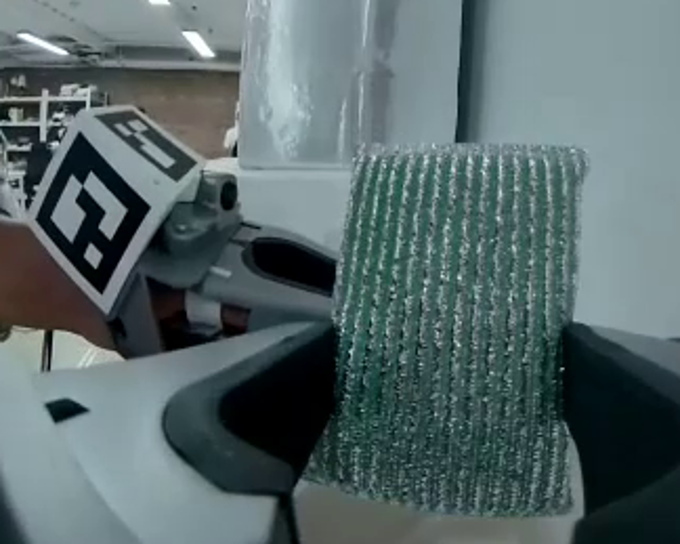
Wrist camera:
Distance of the point at x=485, y=240 from camera < 6.5cm?
Answer:
No
Please report the distance between the lens and the point at x=307, y=179. In cm, please. Roughly is fine.
Answer:
I'd estimate 43cm.
The point at x=418, y=372 — depth (cm)? Roughly is fine.
Answer:
The camera is 9cm from the point at x=418, y=372.
Tell me which of the point at x=315, y=141 and the point at x=290, y=335 sits nearer to the lens.
Answer:
Going with the point at x=290, y=335.
Compare the point at x=504, y=416 with the point at x=678, y=225: which one is closer to the camera?
Answer:
I'd say the point at x=504, y=416.
Measure the straight-line distance from the point at x=418, y=372 to the point at x=315, y=141. In cm, please. Roughly is fine.
Answer:
I'd say 43cm.
